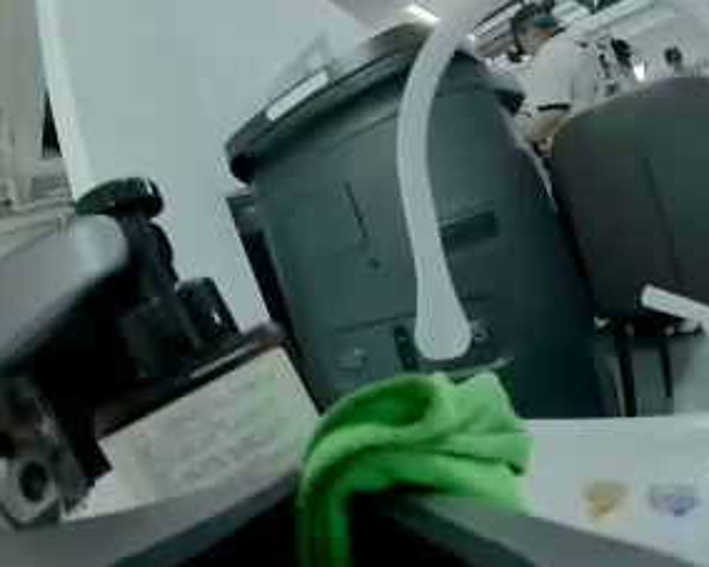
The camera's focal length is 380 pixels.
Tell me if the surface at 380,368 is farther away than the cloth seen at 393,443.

Yes.

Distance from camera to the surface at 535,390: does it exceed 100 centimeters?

No.

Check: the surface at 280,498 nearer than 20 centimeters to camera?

Yes.

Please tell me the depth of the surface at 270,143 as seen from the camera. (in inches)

I'd estimate 26.0 inches.

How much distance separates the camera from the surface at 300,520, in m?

It's 0.086 meters away.

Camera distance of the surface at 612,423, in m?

0.290 meters.

